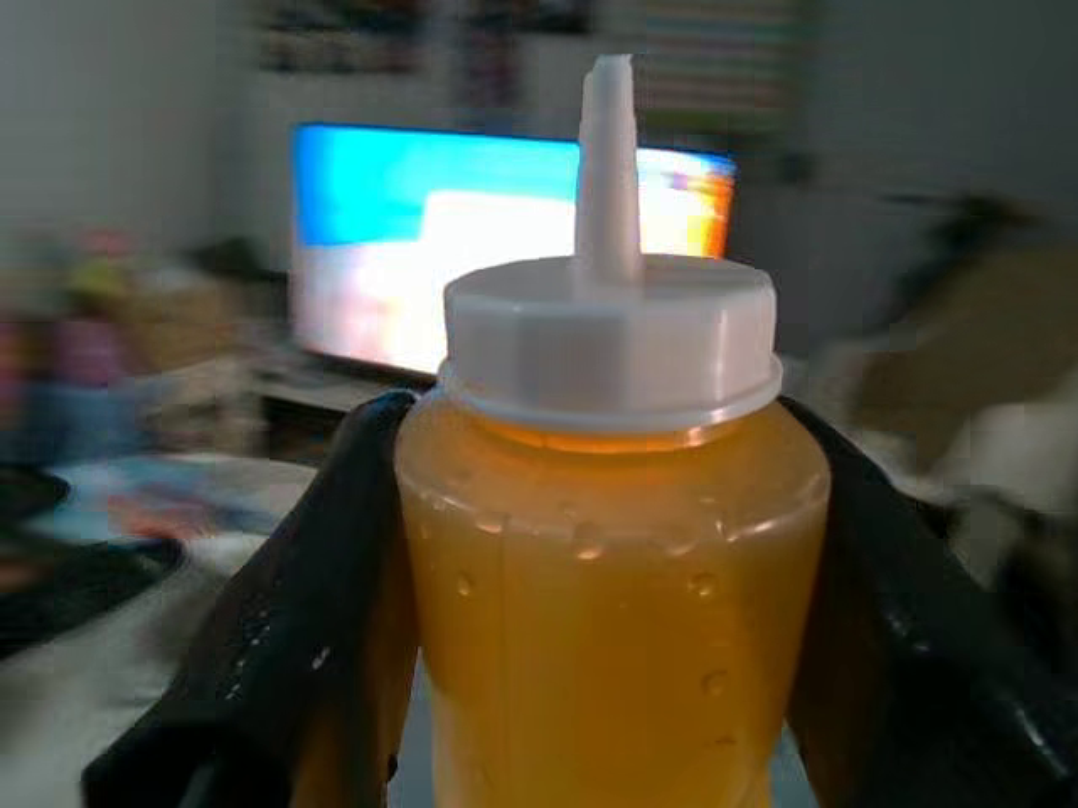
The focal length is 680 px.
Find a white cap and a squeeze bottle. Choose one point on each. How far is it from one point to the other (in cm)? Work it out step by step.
White cap: at (608, 337), depth ≈ 5.8 cm
Squeeze bottle: at (649, 648), depth ≈ 6.1 cm
Offset across the image ≈ 2.8 cm
Depth offset = 6.1 − 5.8 = 0.3 cm
Distance = √(offset across the image² + depth offset²) = √(2.8² + 0.3²) = 2.8 cm
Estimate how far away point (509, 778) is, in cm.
7.5
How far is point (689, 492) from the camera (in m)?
0.060
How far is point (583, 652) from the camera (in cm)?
6.2
